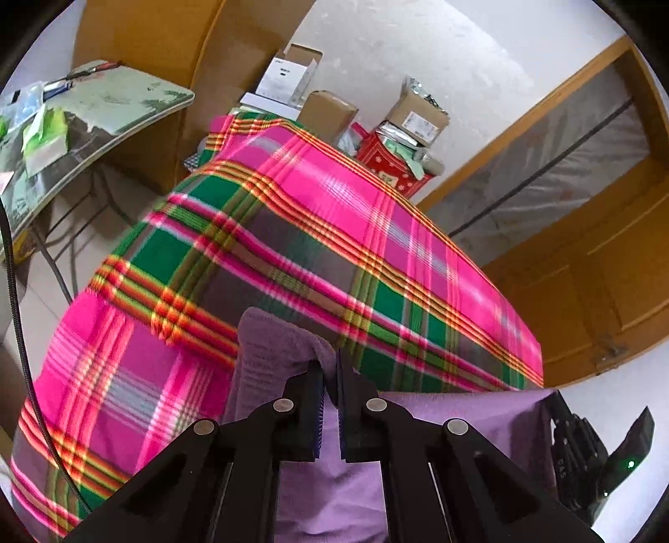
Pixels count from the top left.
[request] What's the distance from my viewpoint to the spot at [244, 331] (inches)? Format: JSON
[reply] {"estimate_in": 4.7}
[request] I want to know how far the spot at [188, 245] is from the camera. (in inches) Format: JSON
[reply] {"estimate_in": 6.6}
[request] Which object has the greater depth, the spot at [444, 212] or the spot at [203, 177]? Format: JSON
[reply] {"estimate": "spot at [444, 212]"}
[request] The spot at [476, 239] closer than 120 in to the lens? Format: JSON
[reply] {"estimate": true}
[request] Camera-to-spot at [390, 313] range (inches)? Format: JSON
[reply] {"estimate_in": 10.1}
